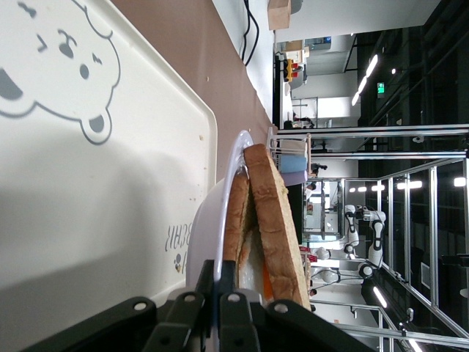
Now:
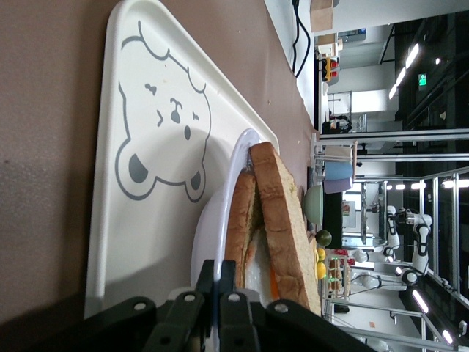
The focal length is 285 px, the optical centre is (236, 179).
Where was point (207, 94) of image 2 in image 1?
[114, 42]
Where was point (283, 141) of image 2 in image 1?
[227, 122]
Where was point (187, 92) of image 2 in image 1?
[84, 31]
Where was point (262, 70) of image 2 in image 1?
[198, 45]
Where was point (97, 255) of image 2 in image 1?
out of view
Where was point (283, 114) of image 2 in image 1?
[227, 97]
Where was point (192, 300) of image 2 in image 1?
on the gripper
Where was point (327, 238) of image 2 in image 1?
hidden
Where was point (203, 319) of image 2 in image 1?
on the gripper
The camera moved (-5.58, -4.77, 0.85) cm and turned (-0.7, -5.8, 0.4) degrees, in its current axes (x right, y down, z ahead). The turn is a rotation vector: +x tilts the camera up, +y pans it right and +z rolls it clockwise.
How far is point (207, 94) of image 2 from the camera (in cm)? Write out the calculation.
Match in image 1: (114, 42)
Lens distortion: small
Without the rotation = (114, 42) rotated by (0.7, 5.8, -0.4) degrees = (145, 44)
Shift in x = 145 − 207 = -62 px
Pixels from centre = 145 − 236 = -91 px
Depth = (focal length × move right − pixels from centre × move ahead) ÷ shift = (285 × (-5.58) − (-91) × 0.85) ÷ (-62) = (-1590.3 − (-77.35)) ÷ (-62) = -1512.95 ÷ (-62) = 24.4 cm
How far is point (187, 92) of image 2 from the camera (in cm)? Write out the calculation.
Match in image 1: (84, 31)
Lens distortion: small
Without the rotation = (84, 31) rotated by (0.7, 5.8, -0.4) degrees = (117, 35)
Shift in x = 117 − 187 = -70 px
Pixels from centre = 117 − 236 = -119 px
Depth = (focal length × move right − pixels from centre × move ahead) ÷ shift = (285 × (-5.58) − (-119) × 0.85) ÷ (-70) = (-1590.3 − (-101.15)) ÷ (-70) = -1489.15 ÷ (-70) = 21.3 cm
